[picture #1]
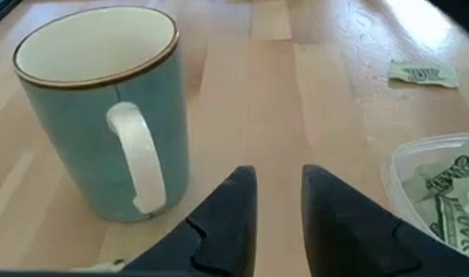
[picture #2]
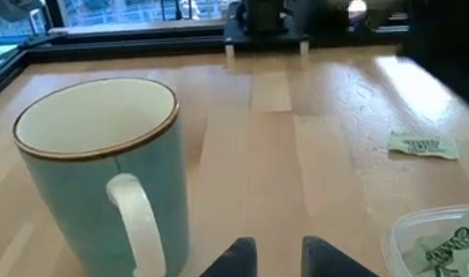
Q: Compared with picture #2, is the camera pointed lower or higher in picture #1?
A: Lower.
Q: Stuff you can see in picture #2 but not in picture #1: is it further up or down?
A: Up.
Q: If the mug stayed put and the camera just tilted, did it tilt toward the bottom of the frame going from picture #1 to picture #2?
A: No.
